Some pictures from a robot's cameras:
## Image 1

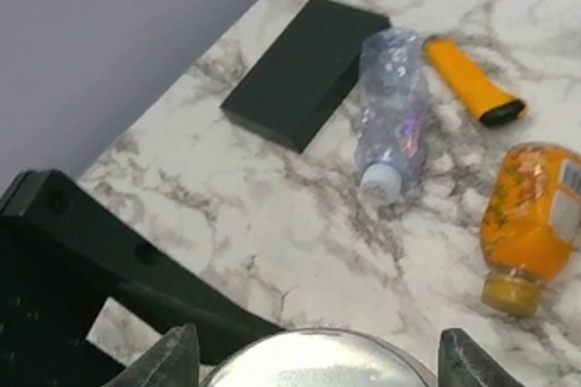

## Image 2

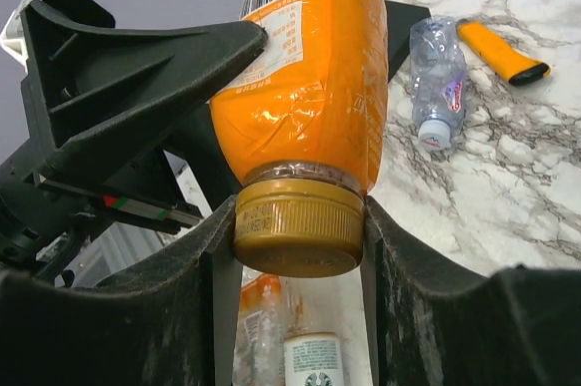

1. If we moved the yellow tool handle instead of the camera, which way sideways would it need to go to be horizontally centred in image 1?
left
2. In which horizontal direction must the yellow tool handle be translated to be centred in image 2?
left
